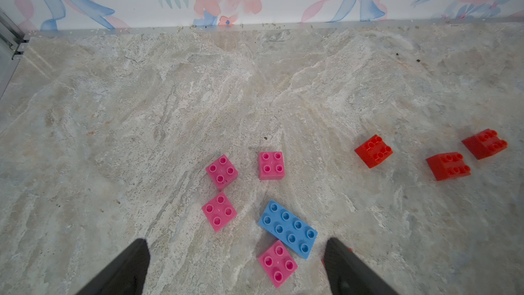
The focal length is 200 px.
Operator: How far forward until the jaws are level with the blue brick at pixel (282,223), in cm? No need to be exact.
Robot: 10
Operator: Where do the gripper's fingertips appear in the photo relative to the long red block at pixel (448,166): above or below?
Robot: below
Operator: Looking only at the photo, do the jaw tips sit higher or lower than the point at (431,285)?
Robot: higher
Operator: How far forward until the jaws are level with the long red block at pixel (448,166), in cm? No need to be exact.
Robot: 16
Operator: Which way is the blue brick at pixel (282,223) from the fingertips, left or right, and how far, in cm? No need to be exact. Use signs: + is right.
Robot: 5
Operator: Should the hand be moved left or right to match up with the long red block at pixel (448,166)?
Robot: right
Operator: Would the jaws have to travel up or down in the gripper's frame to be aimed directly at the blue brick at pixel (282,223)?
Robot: down
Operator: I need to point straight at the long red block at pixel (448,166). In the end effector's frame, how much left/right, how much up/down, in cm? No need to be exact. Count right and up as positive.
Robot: [29, -8]
